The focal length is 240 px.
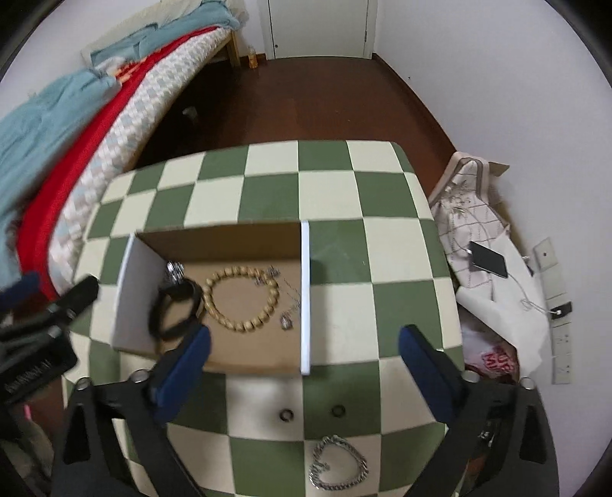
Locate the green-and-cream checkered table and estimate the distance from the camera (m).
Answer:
[337,184], 0.288 m

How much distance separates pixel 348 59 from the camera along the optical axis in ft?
4.730

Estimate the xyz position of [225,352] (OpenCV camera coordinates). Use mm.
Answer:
(-78, 91, 211)

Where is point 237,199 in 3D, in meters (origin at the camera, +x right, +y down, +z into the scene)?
(-0.085, -0.076, 0.284)

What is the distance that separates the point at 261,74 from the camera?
4.320 ft

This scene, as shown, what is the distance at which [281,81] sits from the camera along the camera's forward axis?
1241mm

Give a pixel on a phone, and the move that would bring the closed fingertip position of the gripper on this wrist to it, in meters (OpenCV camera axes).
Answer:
[488,260], offset (0.480, -0.035, 0.352)

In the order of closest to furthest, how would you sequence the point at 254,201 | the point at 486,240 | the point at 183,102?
1. the point at 254,201
2. the point at 486,240
3. the point at 183,102

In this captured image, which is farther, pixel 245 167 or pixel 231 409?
pixel 245 167

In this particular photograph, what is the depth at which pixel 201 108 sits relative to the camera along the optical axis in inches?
45.05

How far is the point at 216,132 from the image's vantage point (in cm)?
101.7

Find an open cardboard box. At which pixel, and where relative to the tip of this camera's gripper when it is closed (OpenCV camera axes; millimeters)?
[218, 241], offset (-82, -54, 82)

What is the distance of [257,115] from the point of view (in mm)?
1058

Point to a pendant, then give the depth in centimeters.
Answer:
(287, 323), 21.7 centimeters

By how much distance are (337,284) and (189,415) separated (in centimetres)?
21.1

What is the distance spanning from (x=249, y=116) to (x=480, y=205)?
1131 mm

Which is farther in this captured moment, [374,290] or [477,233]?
[477,233]

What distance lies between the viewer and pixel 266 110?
3.539 ft

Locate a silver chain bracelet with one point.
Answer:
(360, 463)

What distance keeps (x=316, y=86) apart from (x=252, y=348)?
1535 mm

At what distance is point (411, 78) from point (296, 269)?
154.0cm

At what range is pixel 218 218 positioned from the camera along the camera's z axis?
273mm

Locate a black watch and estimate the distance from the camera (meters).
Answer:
(157, 317), 0.220 meters
